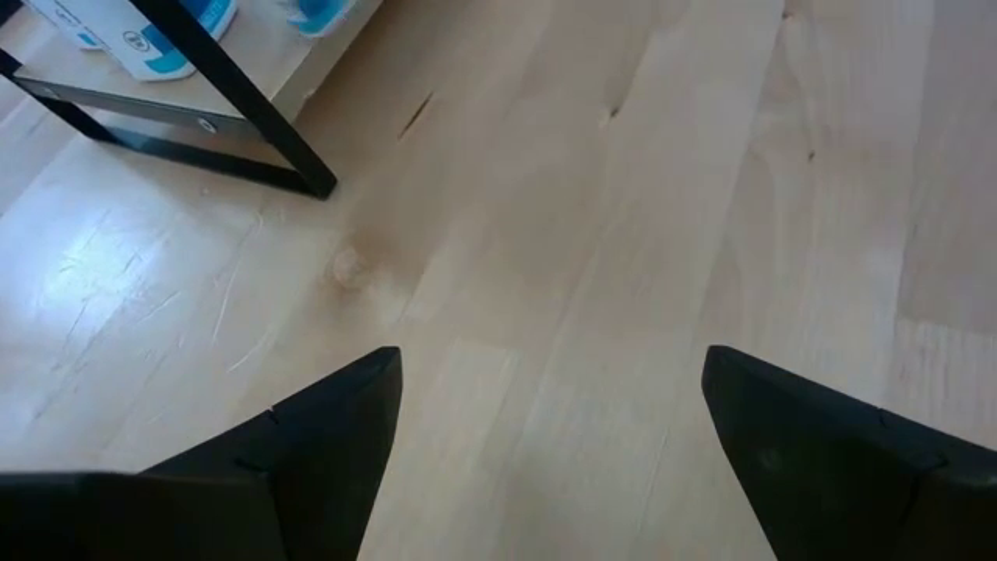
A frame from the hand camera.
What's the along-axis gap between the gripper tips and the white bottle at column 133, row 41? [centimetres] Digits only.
11.4

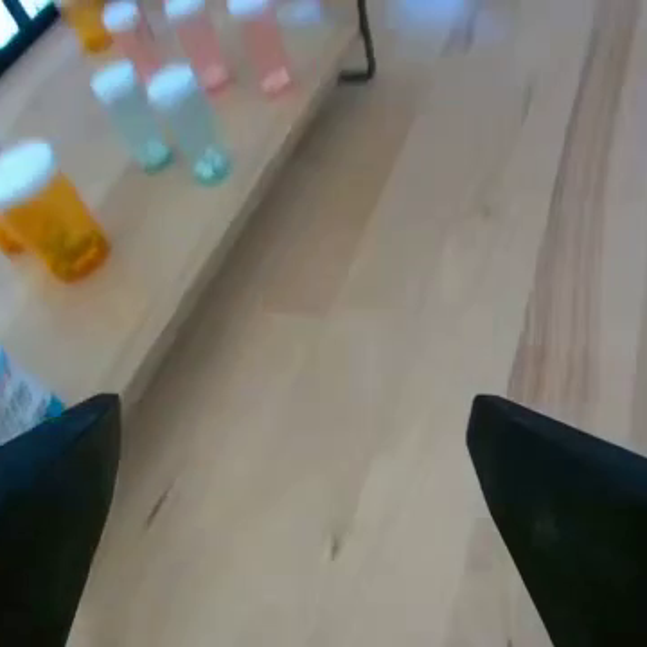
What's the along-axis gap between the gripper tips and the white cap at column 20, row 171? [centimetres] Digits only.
20.3

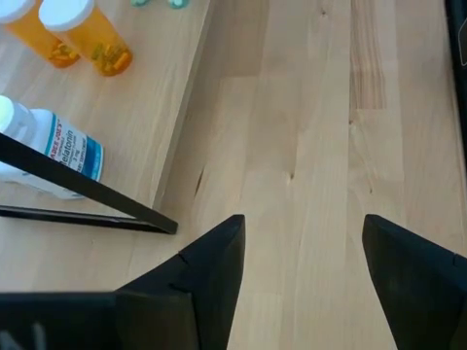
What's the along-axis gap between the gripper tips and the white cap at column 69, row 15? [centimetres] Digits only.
18.3

